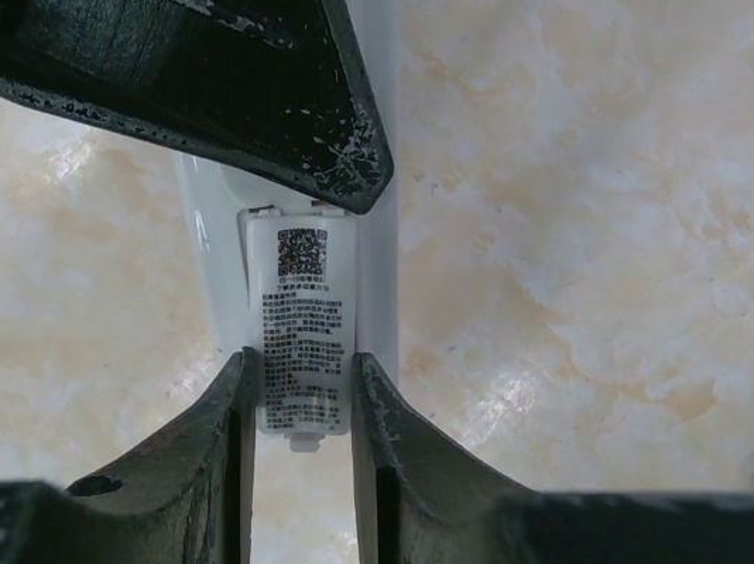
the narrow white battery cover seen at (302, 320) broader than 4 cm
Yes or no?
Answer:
No.
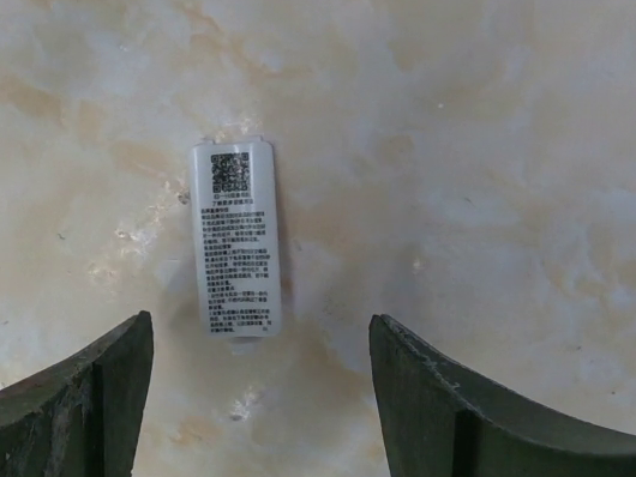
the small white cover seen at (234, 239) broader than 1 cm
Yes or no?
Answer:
Yes.
